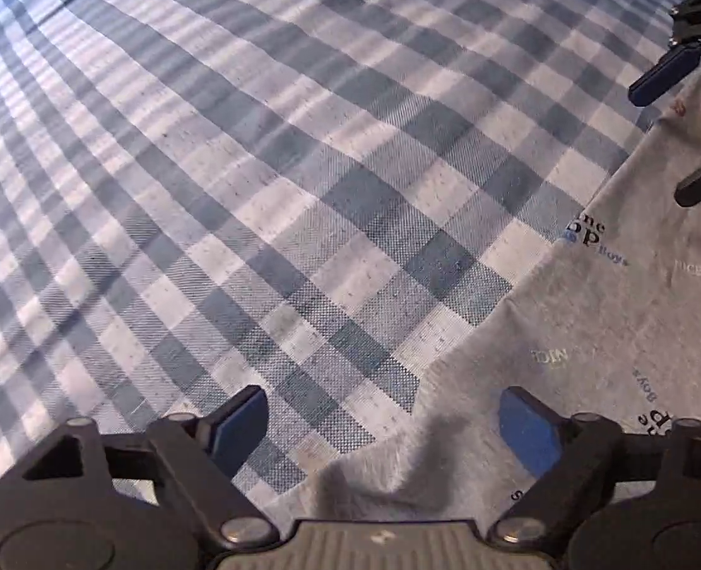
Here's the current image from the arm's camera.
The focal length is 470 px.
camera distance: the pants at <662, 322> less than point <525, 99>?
yep

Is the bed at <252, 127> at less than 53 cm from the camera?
yep

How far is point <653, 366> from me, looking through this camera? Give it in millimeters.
187

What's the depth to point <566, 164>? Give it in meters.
0.234

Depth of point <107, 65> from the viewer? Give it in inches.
10.9

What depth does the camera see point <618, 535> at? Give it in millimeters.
52

